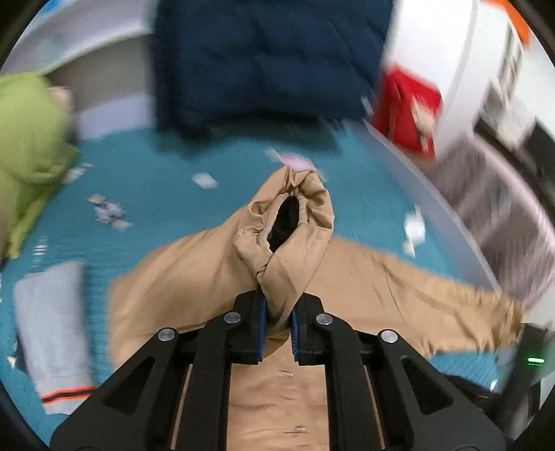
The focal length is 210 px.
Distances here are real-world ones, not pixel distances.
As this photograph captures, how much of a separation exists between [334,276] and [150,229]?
14.76 inches

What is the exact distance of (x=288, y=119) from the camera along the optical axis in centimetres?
58.7

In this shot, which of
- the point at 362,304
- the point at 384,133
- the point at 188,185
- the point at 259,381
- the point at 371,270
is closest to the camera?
the point at 259,381

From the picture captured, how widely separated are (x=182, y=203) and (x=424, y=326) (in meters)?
0.559

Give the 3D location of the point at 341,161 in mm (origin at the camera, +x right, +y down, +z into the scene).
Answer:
(199, -191, 623)

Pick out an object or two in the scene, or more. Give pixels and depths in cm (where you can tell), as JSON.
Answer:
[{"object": "teal patterned cover", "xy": [167, 163], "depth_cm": 52.9}, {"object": "lime-green garment", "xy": [27, 139]}, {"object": "dark blue quilted garment", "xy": [263, 62], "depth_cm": 37.9}]

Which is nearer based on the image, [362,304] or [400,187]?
[362,304]

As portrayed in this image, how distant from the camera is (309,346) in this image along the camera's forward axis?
0.068 metres

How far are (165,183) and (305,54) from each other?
0.456 m

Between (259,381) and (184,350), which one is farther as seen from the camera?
(259,381)

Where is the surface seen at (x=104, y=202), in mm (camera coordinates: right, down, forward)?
(-445, -54, 413)

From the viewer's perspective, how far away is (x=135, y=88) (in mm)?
527

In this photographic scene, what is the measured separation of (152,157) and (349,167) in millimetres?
599

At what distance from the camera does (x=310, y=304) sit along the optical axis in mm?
91

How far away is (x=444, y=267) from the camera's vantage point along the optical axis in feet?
1.332

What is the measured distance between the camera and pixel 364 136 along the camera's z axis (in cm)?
67.6

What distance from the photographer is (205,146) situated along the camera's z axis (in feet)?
1.957

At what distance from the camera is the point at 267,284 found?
0.091 metres
